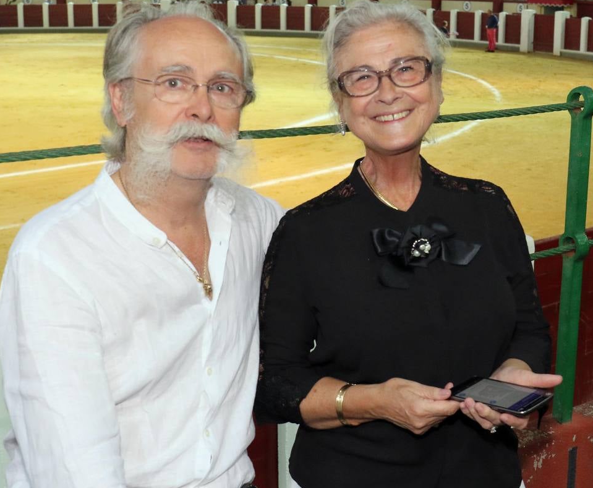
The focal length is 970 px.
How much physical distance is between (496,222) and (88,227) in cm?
77

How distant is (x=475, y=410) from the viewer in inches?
63.3

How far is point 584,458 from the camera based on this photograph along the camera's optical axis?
2.82 meters

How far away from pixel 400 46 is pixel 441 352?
1.84 ft

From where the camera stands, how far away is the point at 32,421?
1452 millimetres

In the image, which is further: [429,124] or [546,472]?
[546,472]

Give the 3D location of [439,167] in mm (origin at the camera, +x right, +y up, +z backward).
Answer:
(1214, 652, -8203)

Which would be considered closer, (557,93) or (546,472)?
(546,472)

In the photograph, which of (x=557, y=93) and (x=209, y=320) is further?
(x=557, y=93)

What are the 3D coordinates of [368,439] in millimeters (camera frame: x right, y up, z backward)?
(129, -352, -1747)

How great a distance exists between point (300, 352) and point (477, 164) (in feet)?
22.3

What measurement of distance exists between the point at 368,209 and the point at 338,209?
58 mm

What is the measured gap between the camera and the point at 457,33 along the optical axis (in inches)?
854

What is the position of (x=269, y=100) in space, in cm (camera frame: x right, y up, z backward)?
(-32, 175, -1179)

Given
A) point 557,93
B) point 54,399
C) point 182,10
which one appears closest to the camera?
point 54,399

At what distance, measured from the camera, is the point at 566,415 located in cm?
278

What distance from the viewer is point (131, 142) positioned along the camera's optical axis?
1689 millimetres

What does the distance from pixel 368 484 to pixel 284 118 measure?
8.84 metres

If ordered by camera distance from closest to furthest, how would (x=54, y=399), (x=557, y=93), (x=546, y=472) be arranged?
(x=54, y=399)
(x=546, y=472)
(x=557, y=93)

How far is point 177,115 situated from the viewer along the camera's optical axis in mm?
1649

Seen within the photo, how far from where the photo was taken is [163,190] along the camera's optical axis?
1.65 metres

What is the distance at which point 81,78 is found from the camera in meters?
14.2

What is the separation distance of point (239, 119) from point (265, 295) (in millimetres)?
321
